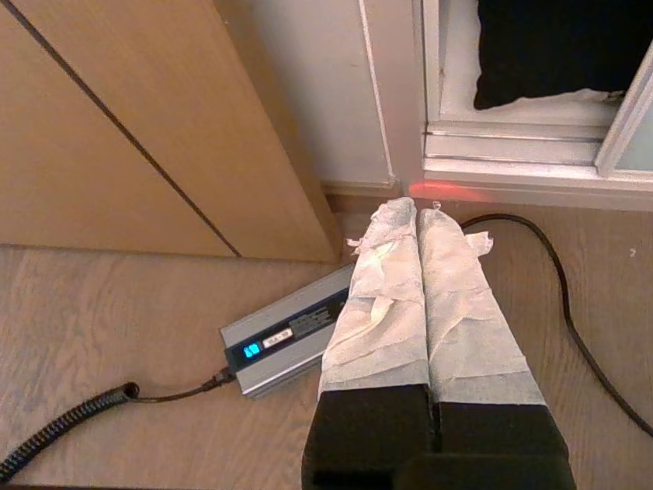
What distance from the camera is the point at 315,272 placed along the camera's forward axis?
2.712 feet

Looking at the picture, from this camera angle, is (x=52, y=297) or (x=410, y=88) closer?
(x=410, y=88)

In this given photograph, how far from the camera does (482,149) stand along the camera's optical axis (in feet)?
2.581

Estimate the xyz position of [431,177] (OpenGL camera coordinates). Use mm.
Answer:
(167, 108, -802)

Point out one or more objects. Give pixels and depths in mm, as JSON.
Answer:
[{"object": "floor", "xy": [642, 325], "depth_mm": 700}, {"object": "black cushion", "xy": [557, 22], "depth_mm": 746}]

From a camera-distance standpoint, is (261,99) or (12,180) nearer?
(261,99)

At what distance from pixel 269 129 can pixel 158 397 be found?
0.498 metres

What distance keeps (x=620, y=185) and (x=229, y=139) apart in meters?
0.576

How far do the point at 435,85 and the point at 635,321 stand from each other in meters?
0.454

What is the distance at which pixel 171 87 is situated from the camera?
456 mm

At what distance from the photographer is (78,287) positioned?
90.2 centimetres

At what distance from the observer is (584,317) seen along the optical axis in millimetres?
721

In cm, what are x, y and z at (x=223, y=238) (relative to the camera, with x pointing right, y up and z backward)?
(-15.4, 1.1, -77.5)

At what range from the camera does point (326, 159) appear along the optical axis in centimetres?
75.6

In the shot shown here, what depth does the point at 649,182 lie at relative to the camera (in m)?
0.711

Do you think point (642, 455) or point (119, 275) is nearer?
point (642, 455)

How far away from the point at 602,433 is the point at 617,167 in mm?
377

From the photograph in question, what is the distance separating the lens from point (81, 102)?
49.6cm
